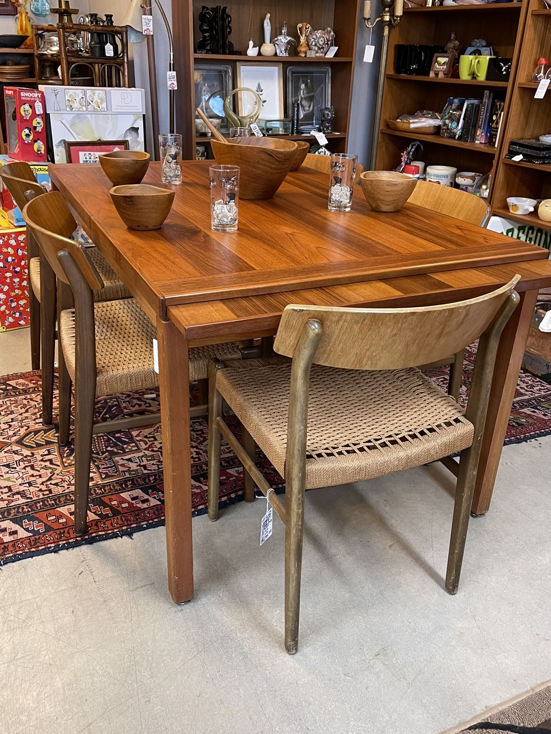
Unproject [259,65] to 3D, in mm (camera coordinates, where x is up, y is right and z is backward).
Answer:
(1744, -91, -3835)

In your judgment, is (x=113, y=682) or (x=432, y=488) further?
(x=432, y=488)

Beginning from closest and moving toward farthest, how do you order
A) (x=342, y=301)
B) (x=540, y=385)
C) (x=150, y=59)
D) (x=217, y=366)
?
(x=342, y=301)
(x=217, y=366)
(x=540, y=385)
(x=150, y=59)

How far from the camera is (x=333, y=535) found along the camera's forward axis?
1.79 meters

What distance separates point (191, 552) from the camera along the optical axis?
147 cm

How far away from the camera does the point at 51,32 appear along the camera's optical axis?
382cm

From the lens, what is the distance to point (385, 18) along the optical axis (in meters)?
3.70

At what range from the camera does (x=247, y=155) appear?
184 centimetres

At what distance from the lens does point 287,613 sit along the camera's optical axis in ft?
4.53

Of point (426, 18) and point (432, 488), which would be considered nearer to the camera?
point (432, 488)

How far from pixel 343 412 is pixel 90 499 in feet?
2.73

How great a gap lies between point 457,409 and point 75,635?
3.23 feet

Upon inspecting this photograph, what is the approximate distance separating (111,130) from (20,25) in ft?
6.36

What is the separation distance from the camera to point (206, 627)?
1.47 meters

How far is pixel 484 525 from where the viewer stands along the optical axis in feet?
6.08

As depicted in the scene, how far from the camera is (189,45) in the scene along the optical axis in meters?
3.37

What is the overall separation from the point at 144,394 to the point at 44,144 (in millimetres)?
1458

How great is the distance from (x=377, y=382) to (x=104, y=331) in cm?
74

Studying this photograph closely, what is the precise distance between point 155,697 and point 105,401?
50.0 inches

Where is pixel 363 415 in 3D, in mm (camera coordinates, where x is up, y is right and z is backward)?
(-107, 195, -1466)

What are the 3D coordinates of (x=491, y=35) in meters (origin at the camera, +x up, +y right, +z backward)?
(1.83, 1.19, -3.69)

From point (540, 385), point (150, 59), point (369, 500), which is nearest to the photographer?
point (369, 500)

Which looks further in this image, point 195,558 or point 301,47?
point 301,47
